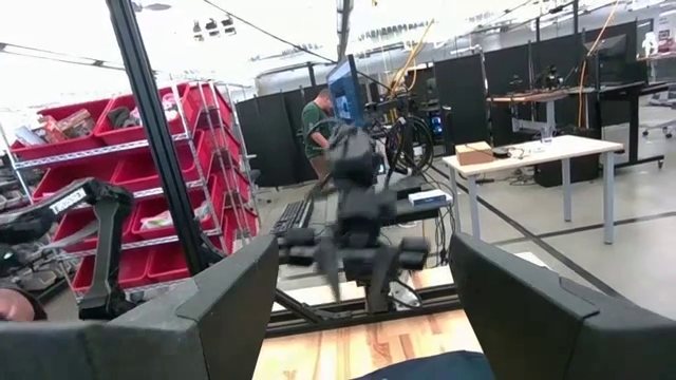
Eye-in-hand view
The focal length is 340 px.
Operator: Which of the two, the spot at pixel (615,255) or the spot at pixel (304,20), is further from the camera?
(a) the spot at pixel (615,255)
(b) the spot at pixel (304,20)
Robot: (b)
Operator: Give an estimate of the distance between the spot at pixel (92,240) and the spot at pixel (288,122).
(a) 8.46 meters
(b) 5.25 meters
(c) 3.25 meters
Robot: (c)
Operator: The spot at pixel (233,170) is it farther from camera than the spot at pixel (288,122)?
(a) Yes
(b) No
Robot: (b)
